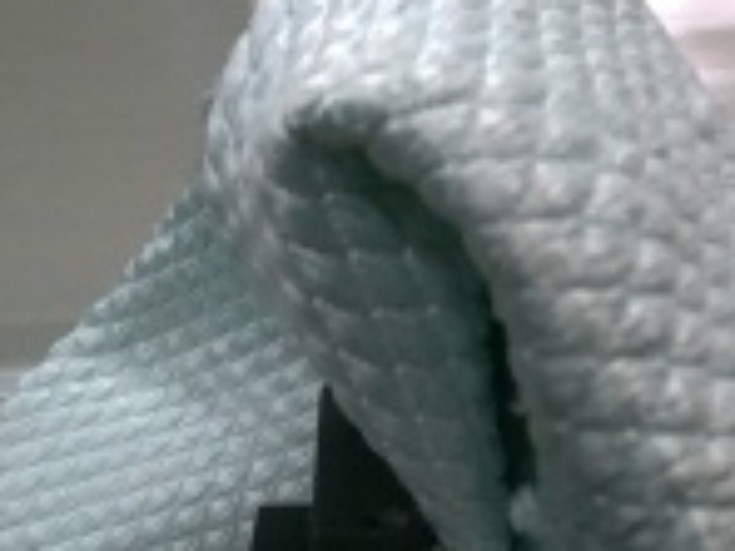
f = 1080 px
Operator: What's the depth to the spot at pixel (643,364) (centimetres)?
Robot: 6.1 cm
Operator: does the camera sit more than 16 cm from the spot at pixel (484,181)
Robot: no
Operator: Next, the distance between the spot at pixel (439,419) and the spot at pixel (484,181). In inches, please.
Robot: 0.8 in
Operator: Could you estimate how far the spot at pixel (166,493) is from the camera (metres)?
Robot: 0.098 m
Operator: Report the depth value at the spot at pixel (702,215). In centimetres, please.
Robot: 6.6 cm
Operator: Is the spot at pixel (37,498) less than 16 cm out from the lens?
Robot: yes
